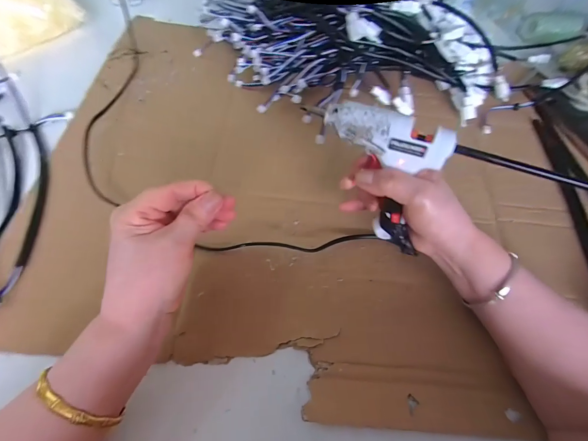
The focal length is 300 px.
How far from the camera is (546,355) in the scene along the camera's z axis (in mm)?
236

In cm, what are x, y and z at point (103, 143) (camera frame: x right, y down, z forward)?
(-23.2, -9.3, 36.5)

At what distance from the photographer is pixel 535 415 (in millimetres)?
253

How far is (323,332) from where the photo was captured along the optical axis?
27.8 cm

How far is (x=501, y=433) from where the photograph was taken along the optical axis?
25.4cm

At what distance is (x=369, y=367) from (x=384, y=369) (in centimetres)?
1.4

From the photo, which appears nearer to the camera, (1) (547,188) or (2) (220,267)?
(2) (220,267)

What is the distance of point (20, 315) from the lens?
276 mm

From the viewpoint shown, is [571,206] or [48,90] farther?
[48,90]

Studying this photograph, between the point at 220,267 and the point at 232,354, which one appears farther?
the point at 220,267

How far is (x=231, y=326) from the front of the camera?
28.0 centimetres

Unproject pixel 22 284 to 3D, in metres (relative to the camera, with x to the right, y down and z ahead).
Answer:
(-0.257, 0.061, 0.281)

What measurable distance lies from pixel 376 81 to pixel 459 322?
33.5 cm

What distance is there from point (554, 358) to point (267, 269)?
0.251 meters

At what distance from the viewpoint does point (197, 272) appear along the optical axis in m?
0.294

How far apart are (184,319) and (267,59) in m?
0.369

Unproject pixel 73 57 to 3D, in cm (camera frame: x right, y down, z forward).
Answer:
(-33.8, -24.9, 46.5)

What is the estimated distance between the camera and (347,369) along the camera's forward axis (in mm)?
269

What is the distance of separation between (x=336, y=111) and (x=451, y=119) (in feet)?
0.989

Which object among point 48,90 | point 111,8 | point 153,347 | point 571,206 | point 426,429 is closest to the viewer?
point 153,347

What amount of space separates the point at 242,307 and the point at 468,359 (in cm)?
21.7

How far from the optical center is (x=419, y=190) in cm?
23.5

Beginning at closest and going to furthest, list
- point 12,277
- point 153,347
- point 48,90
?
point 153,347 → point 12,277 → point 48,90
